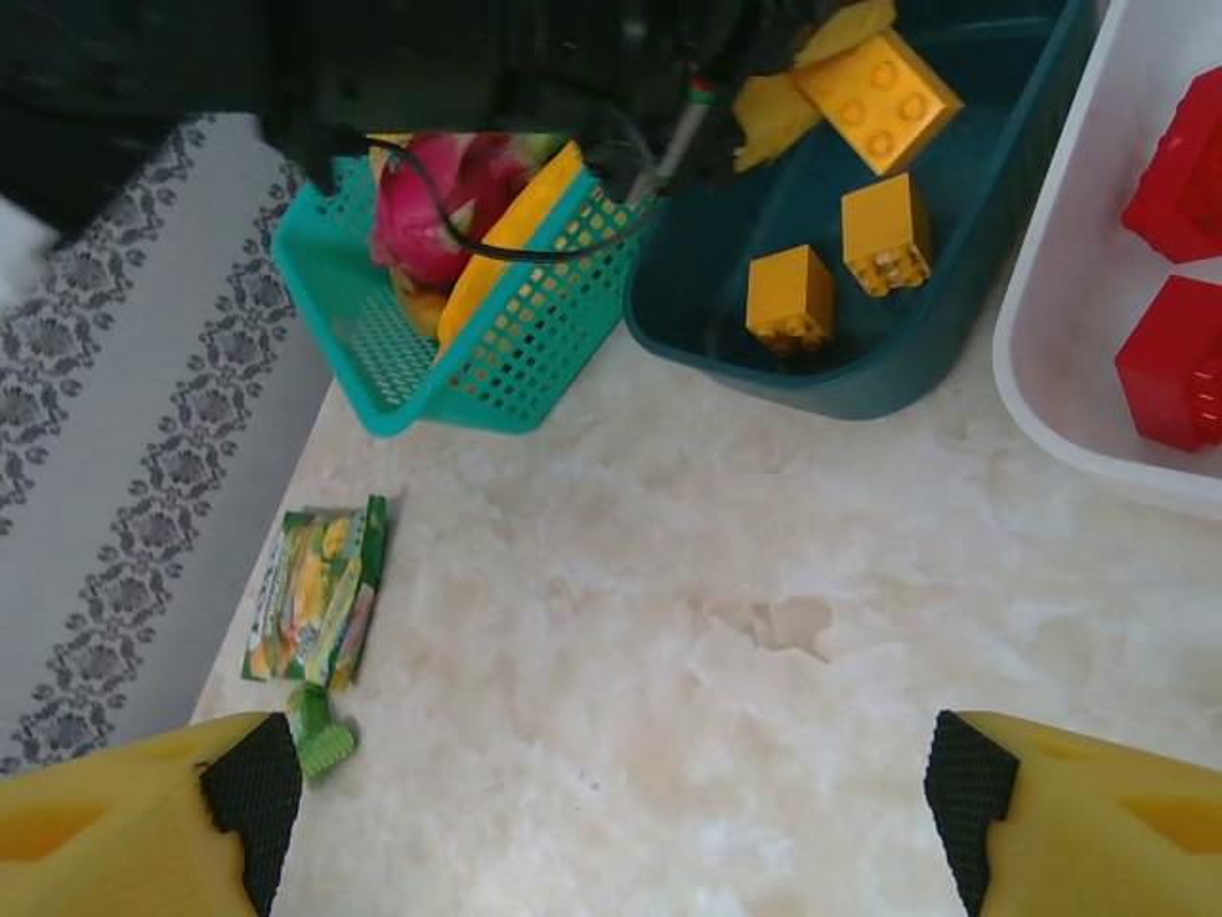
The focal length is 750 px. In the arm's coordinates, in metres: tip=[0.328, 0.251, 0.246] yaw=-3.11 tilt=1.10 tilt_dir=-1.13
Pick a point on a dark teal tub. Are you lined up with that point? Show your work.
Dark teal tub: pixel (1012, 56)
Going straight down, the gripper lands at: (1036, 829)
Offset right in the picture ≈ 0.082 m (as if seen from straight overhead; perspective puts the point's pixel left of the landing spot)
Offset up in the picture ≈ 0.338 m
Picture right, in the arm's axes = (cos(yaw), sin(yaw)) = (cos(-3.11), sin(-3.11)) = (-1.000, -0.032)
Picture up, in the arm's axes = (-sin(yaw), cos(yaw)) = (0.032, -1.000)
Move = offset right · picture right + offset up · picture up = 0.082 · (-1.000, -0.032) + 0.338 · (0.032, -1.000) = (-0.071, -0.341) m
New position = tip + move = (0.328, 0.251) + (-0.071, -0.341) = (0.257, -0.090) m
Length of the move = √((-0.071)² + (-0.341)²) = 0.348 m
Lined up (within 0.02 m)? 0.348 ≥ 0.02, so no
